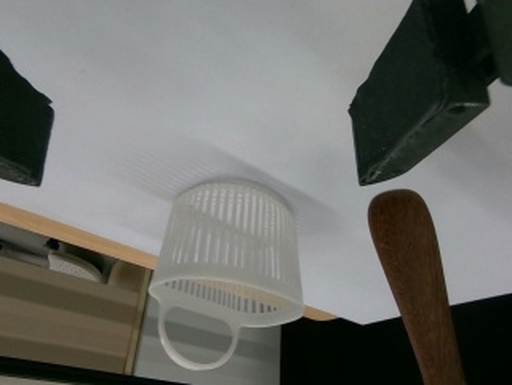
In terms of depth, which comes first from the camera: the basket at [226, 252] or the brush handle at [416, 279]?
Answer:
The brush handle.
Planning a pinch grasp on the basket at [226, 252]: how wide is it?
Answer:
126 millimeters.
